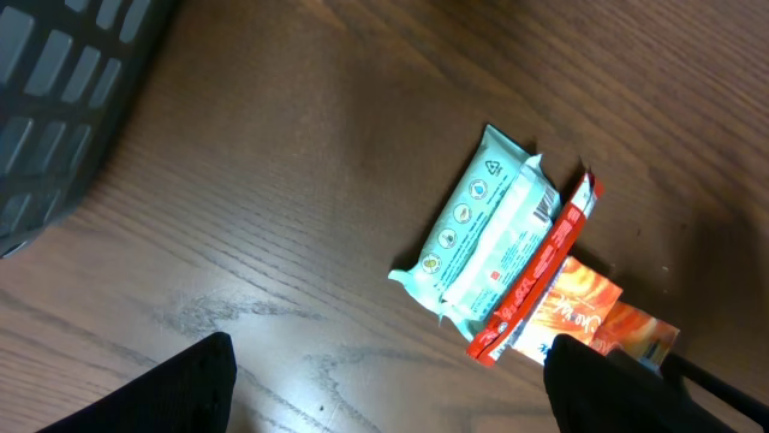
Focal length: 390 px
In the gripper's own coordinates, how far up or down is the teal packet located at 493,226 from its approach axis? 4.5 centimetres down
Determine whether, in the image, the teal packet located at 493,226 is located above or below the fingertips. above
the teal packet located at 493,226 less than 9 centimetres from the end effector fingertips no
